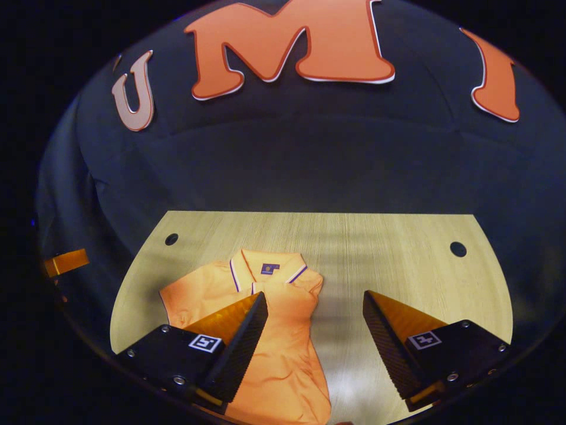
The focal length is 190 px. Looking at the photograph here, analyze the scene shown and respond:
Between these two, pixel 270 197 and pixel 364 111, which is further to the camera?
pixel 270 197

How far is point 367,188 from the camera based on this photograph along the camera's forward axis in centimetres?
40.5

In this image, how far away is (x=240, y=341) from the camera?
8.1 cm

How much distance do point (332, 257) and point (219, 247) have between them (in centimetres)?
30.9

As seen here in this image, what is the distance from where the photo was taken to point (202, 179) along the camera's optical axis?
51.6cm

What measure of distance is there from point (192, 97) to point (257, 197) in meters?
0.35

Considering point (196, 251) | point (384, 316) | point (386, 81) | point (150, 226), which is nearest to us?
point (384, 316)

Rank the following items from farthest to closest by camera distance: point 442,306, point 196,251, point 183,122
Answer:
point 196,251
point 183,122
point 442,306

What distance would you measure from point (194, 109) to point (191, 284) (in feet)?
1.49

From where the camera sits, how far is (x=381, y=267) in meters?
0.35

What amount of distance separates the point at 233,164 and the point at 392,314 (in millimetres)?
453

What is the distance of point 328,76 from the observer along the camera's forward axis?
0.730ft

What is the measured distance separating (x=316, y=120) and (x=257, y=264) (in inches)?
14.12

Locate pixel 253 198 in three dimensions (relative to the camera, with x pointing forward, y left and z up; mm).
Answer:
(532, 85, 46)

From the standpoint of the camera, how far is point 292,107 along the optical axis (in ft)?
0.95

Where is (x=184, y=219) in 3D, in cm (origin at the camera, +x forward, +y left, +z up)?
(64.3, 37.0, -2.8)

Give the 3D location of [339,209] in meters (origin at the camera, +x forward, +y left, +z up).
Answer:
(0.488, -0.149, 0.010)

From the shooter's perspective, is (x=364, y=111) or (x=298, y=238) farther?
(x=298, y=238)

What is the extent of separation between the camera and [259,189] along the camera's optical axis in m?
0.50

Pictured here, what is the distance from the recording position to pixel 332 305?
12.24 inches

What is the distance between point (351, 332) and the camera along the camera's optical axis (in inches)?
10.12

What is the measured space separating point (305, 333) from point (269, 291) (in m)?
0.12

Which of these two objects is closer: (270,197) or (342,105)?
(342,105)
